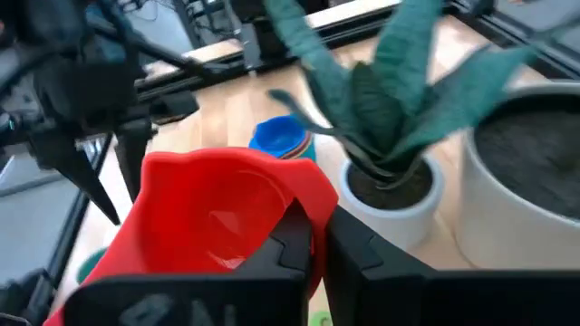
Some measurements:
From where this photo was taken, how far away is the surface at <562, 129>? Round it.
23 cm

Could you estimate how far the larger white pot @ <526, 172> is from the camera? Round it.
21 cm

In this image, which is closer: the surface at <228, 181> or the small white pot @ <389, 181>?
the surface at <228, 181>

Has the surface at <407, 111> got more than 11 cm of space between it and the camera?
yes

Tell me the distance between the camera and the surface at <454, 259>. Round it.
29 cm

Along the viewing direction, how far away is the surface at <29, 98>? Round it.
21 cm

